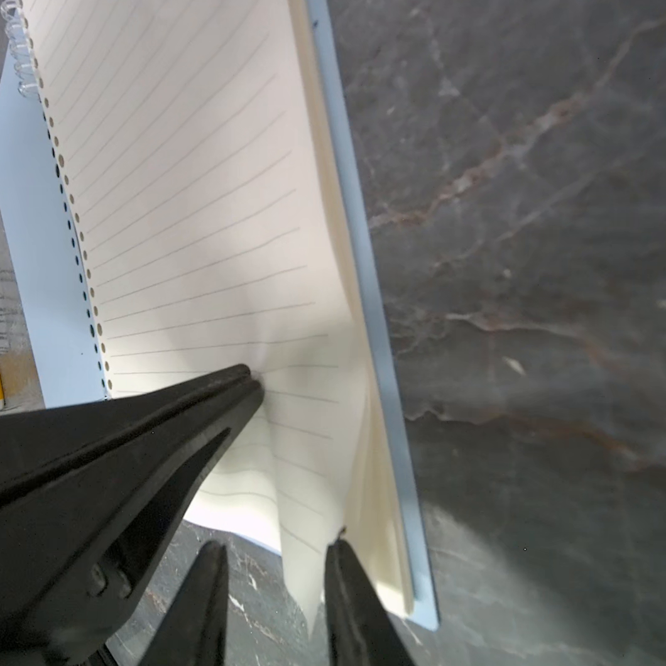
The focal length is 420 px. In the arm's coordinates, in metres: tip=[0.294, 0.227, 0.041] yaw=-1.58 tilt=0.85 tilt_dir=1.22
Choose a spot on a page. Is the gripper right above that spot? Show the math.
Page: pixel (193, 207)
Spot straight below the gripper: (356, 505)
Gap right in the picture ≈ -0.067 m
Gap up in the picture ≈ 0.074 m
Picture right, in the arm's axes = (cos(yaw), sin(yaw)) = (cos(-1.58), sin(-1.58)) = (-0.009, -1.000)
Picture up, in the arm's axes = (-sin(yaw), cos(yaw)) = (1.000, -0.009)
Move = gap right × picture right + gap up × picture up = -0.067 × (-0.009, -1.000) + 0.074 × (1.000, -0.009) = (0.075, 0.066) m
Goal = tip + move = (0.294, 0.227) + (0.075, 0.066) = (0.369, 0.293) m
Distance to move = √(0.075² + 0.066²) = 0.100 m
Lined up (within 0.02 m)? 0.100 ≥ 0.02, so no
